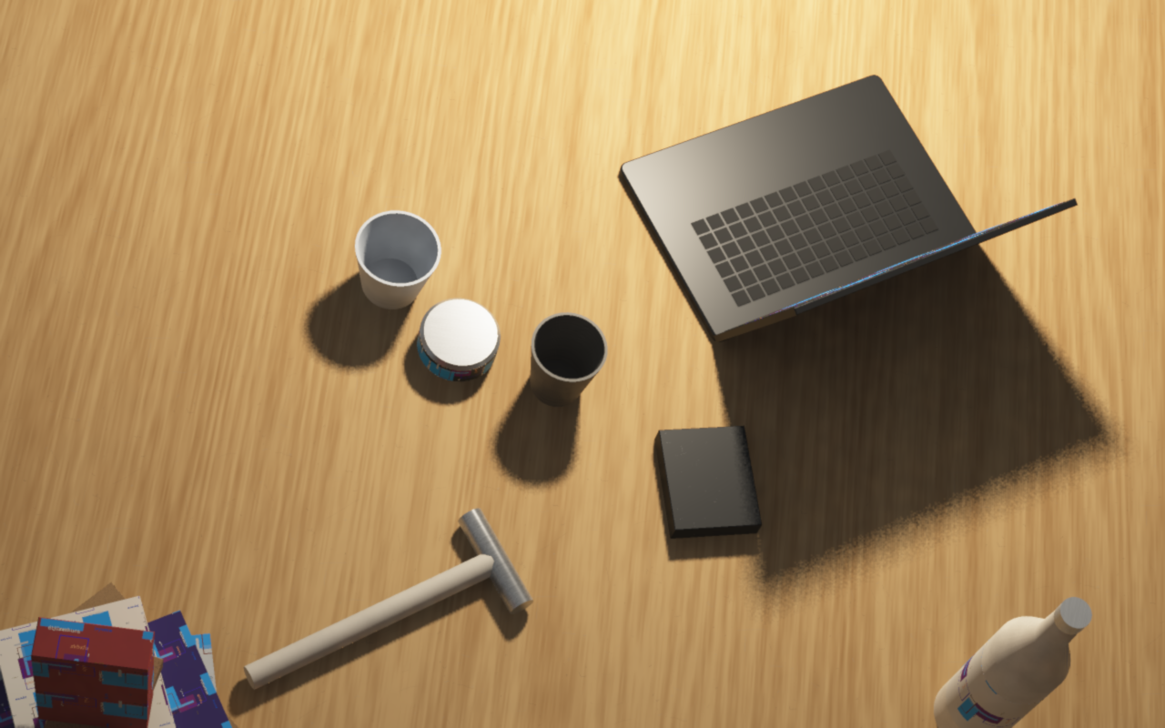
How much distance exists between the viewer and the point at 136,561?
7.423ft

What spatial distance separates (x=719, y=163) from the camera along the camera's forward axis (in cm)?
257.3

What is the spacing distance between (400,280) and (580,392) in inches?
9.12

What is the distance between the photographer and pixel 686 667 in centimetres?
231.4

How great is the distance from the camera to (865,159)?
8.555 feet

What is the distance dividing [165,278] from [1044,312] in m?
0.969

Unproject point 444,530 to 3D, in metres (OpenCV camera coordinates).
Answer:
(-0.140, 0.169, 2.334)

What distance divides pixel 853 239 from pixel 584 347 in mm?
358

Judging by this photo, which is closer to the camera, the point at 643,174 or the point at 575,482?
the point at 575,482

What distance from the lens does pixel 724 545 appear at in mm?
2380

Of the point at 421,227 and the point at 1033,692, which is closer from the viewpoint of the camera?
the point at 1033,692

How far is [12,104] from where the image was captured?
2.464 metres

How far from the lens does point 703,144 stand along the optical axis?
258.0 centimetres

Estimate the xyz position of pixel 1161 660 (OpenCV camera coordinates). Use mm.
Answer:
(607, 310, 2409)

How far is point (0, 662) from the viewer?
82.39 inches

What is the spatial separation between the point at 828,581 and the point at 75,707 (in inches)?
31.24

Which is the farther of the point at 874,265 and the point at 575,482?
the point at 874,265
